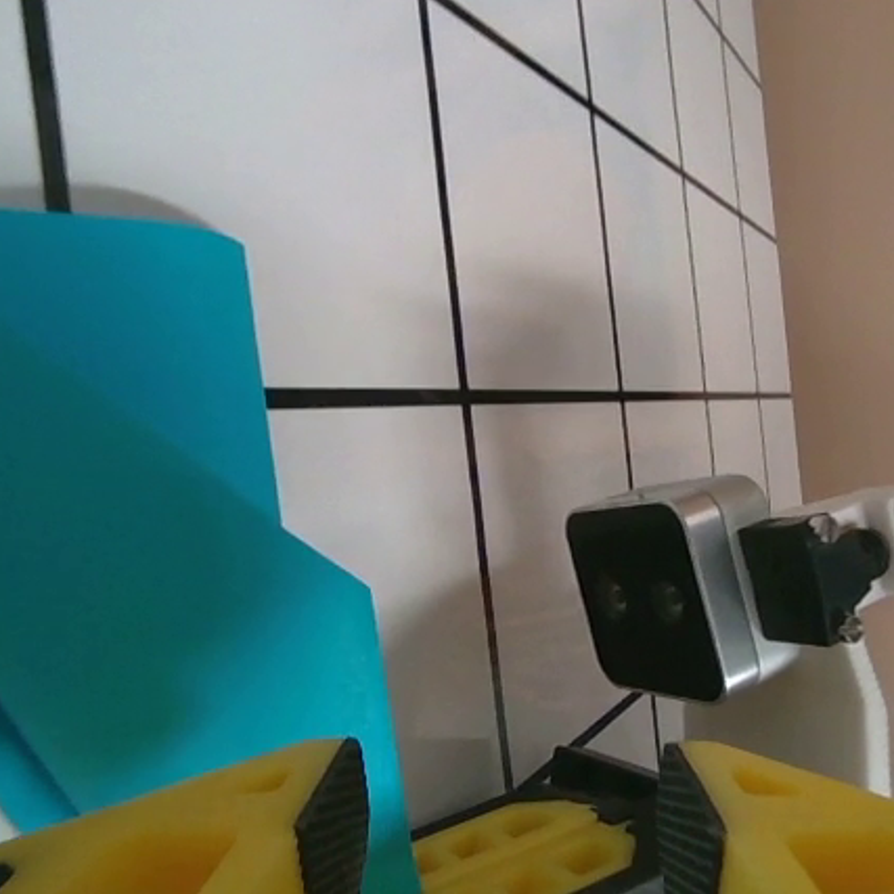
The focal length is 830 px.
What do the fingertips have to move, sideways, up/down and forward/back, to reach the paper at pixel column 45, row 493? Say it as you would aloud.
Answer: Left: two inches; up: one inch; forward: one inch
